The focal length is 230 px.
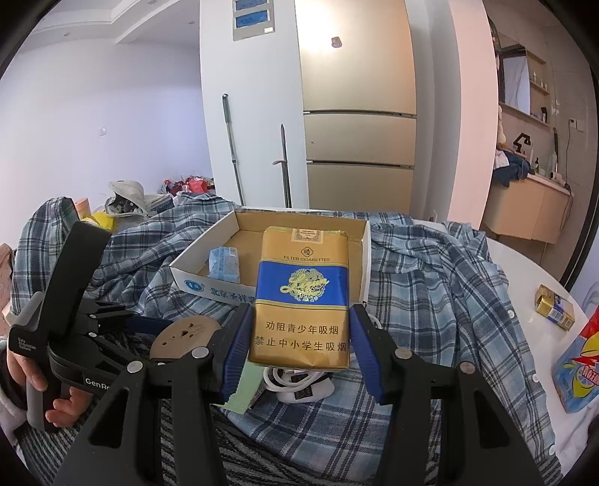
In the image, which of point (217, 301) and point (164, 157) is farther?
point (164, 157)

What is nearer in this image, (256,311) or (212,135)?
(256,311)

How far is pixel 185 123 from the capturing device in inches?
104.96

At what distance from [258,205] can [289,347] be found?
1.814m

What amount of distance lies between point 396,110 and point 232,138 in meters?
1.240

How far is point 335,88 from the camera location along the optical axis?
830 millimetres

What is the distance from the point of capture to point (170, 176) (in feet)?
8.928

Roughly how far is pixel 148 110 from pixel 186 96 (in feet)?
2.295

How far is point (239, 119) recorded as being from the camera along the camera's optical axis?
1483 mm

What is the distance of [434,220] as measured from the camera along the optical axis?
4.238 ft

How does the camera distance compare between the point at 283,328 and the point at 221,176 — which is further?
the point at 221,176

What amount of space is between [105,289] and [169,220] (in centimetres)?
21.9

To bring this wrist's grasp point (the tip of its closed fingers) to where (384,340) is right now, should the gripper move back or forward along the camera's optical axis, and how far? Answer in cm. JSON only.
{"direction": "back", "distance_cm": 4.6}

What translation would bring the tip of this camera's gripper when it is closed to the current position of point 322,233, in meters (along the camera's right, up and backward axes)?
(0.014, 0.047, -0.014)

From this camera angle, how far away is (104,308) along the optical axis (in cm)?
16.4

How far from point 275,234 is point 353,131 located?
0.973 metres

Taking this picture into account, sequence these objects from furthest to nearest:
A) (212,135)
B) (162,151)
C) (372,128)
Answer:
(162,151) → (212,135) → (372,128)

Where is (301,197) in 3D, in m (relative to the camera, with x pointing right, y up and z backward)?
(0.020, 0.392, -1.715)

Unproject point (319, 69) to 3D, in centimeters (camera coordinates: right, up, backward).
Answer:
(9.5, 80.6, -79.2)

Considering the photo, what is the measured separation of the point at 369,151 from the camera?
3.112 feet

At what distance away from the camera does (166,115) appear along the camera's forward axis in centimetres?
233.1

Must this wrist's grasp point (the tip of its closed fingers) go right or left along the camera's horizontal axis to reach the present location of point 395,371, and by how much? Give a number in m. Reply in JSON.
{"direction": "right", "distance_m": 0.033}

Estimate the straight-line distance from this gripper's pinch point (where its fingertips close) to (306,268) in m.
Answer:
0.026

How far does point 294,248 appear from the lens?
0.450 feet

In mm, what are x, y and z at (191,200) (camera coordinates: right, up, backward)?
(-242, 110, -471)

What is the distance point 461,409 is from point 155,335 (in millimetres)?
277

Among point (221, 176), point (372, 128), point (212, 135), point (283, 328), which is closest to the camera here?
point (283, 328)
